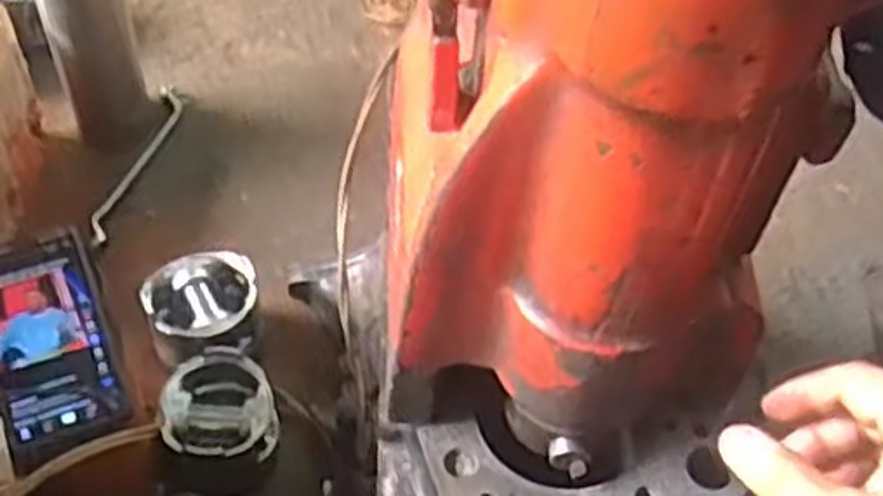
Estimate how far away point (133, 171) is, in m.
1.04
